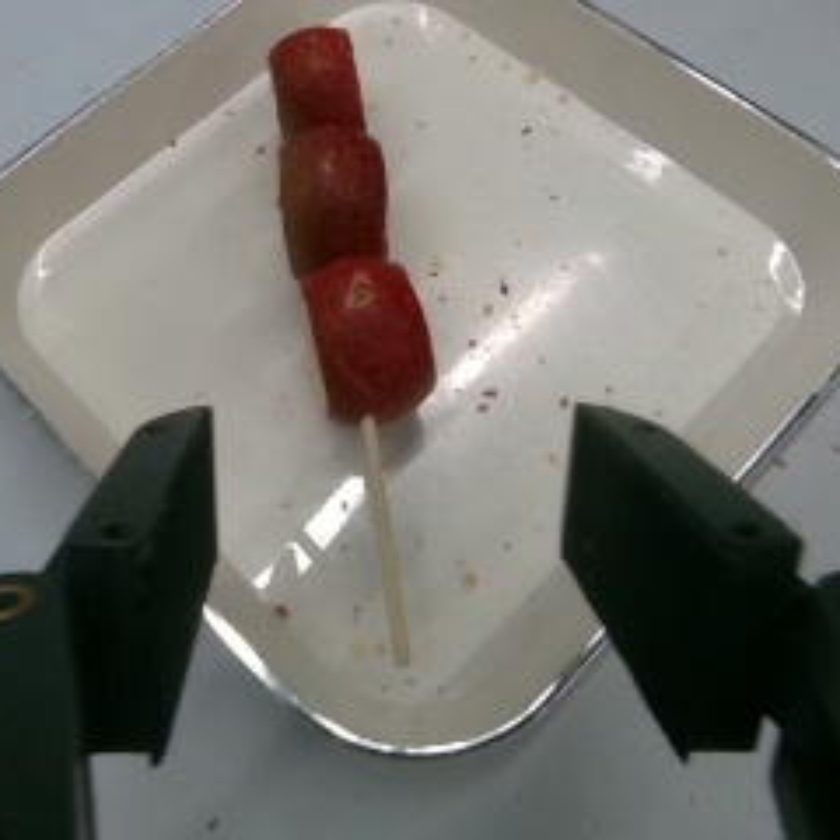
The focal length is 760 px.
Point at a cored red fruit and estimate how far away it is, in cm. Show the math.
Location: (369, 334)
Edge pixels: (354, 261), (389, 418)
Size in the image = sqrt((389 - 354)**2 + (418 - 261)**2) = 161 px
True size ~ 2.9 cm
Depth = focal length * true size / size in the image = 760 * 2.9 / 161 = 13.7 cm
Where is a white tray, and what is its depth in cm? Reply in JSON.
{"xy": [642, 246], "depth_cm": 16.5}
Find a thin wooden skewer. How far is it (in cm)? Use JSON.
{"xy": [369, 428], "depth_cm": 14.2}
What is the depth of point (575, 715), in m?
0.134
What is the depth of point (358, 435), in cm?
15.3
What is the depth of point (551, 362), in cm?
15.6
